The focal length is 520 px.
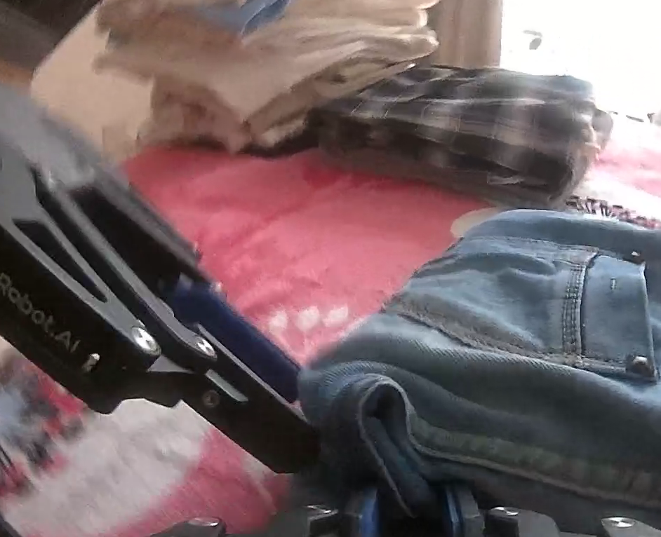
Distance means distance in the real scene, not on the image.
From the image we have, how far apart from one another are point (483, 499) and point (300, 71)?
0.47 m

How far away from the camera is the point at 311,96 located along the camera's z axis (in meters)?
0.55

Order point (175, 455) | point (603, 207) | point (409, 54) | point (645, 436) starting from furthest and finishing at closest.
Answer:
point (409, 54)
point (603, 207)
point (175, 455)
point (645, 436)

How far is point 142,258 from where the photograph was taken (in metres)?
0.18

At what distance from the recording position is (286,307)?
28.4 centimetres

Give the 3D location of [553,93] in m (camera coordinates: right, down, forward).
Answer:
(0.201, -0.173, 0.444)

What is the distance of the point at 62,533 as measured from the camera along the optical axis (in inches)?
6.22

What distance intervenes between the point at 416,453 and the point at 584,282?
0.351ft

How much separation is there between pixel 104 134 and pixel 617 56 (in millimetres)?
2121

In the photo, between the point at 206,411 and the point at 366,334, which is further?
the point at 366,334

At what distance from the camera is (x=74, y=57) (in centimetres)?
116.5

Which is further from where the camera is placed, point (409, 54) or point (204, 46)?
point (409, 54)

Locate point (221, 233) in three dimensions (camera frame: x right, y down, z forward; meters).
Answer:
(-0.078, -0.027, 0.368)

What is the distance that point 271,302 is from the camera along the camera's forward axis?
0.943 ft

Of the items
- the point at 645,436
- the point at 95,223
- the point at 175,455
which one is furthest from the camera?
the point at 175,455

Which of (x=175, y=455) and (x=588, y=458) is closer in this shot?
(x=588, y=458)

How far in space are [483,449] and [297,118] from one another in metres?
0.46

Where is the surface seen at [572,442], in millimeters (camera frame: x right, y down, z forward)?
(69, 49, 132)

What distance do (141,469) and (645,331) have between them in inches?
7.81

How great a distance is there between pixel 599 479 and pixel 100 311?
0.445 feet

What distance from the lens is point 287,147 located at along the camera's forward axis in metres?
0.53

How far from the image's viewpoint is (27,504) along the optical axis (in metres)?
0.17

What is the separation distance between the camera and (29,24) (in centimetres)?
14.4
